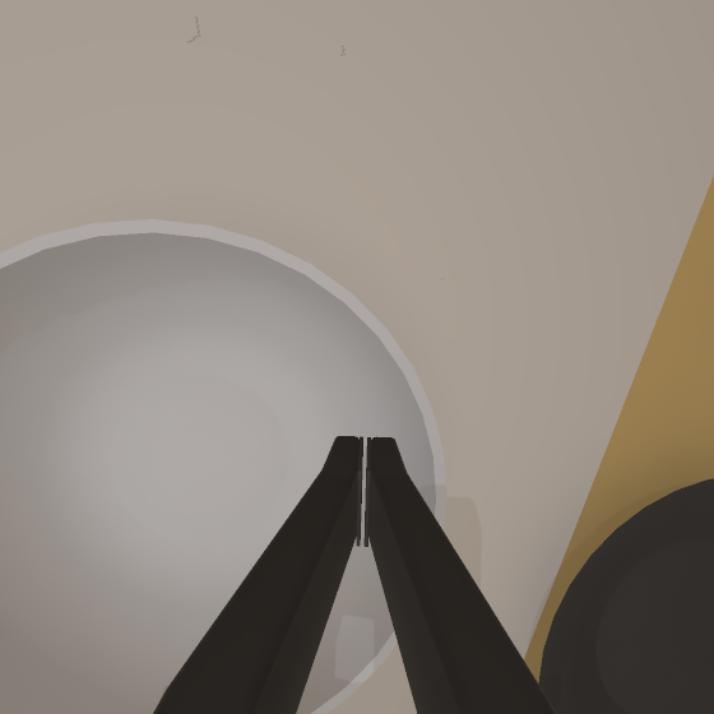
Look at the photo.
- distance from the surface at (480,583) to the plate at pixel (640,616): 7.0 cm
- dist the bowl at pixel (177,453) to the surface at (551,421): 13.7 cm
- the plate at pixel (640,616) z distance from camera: 18.3 cm
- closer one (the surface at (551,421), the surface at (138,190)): The surface at (138,190)
